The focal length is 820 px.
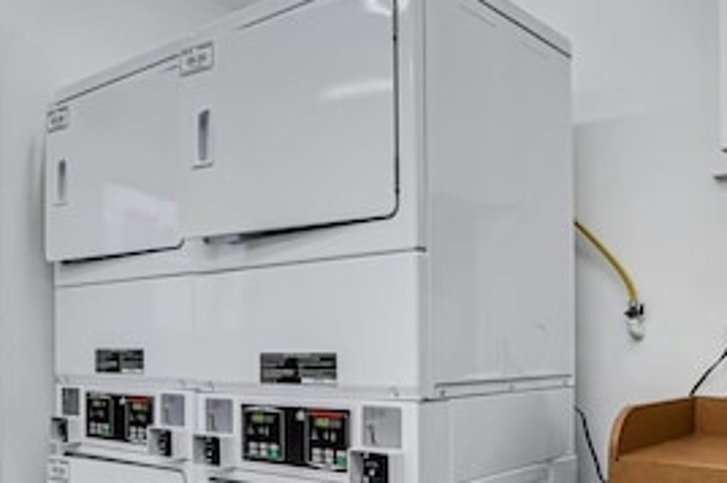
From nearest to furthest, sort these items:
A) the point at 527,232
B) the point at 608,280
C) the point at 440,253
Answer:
the point at 440,253 → the point at 527,232 → the point at 608,280

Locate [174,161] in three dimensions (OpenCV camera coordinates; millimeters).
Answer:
(-541, -217, 2388)

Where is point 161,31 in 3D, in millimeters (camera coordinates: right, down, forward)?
(-794, -800, 3347)

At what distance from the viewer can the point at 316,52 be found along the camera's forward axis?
2.04m

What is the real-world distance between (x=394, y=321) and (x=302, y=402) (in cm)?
35

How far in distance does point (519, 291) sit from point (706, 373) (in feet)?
2.26

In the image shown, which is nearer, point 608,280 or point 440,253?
point 440,253

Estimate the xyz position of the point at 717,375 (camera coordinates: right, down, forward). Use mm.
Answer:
(1032, 400, 2388)

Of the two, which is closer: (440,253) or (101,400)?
(440,253)

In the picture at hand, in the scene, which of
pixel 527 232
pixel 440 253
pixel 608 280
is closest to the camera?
pixel 440 253

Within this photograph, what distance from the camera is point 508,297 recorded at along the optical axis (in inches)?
83.8

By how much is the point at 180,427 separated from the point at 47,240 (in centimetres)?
90

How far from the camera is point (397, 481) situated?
1.78 m

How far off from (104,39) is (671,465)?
8.06 feet

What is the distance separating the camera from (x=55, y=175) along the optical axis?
2757 mm

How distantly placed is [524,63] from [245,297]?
0.96 metres

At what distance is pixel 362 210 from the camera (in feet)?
6.24

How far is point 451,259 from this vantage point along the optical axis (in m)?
1.93

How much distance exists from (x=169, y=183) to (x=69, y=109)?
60 cm

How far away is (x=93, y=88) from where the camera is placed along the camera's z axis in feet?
8.84

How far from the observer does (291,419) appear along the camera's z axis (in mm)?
2001

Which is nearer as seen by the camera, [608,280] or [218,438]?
[218,438]

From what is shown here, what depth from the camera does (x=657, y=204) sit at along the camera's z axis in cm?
258
